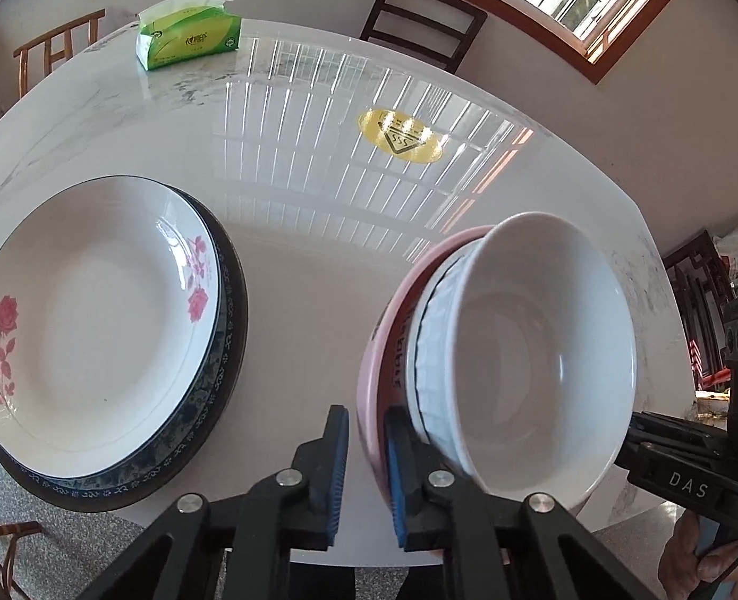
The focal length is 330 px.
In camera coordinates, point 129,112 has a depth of 9 inches.
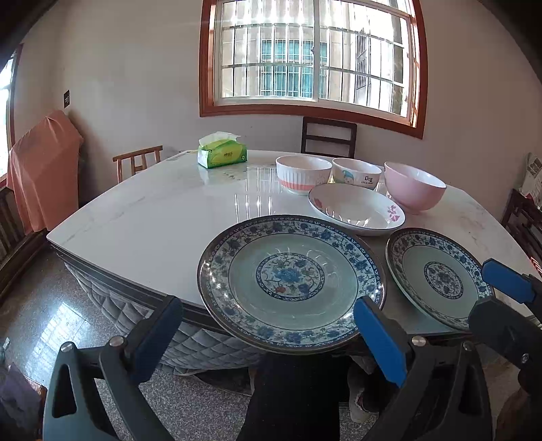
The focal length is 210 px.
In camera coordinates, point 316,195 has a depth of 14 inches.
